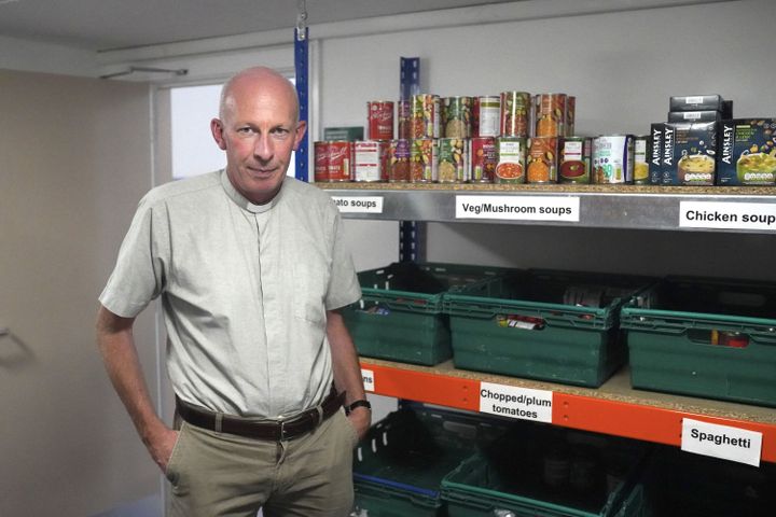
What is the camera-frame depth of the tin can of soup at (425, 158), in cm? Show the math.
Edges: (423, 138), (423, 182)
Physical size across the line of sight ~ 11.3 cm
Size in the image = 182 - 138 = 44 px
Focal length ~ 760 px
Depth = focal length * physical size / size in the image = 760 * 11.3 / 44 = 195.2 cm
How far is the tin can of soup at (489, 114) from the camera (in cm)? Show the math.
Edges: (487, 95), (487, 137)
Physical size across the line of sight ~ 10.3 cm
Size in the image = 137 - 95 = 42 px
Depth = focal length * physical size / size in the image = 760 * 10.3 / 42 = 186.4 cm
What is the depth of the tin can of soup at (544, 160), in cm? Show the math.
Edges: (544, 137), (541, 184)
Physical size across the line of sight ~ 11.0 cm
Size in the image = sqrt((544 - 541)**2 + (184 - 137)**2) = 47 px
Depth = focal length * physical size / size in the image = 760 * 11.0 / 47 = 177.9 cm
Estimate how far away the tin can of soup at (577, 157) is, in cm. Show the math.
Edges: (574, 136), (574, 183)
Physical size across the line of sight ~ 10.9 cm
Size in the image = 183 - 136 = 47 px
Depth = focal length * physical size / size in the image = 760 * 10.9 / 47 = 176.3 cm
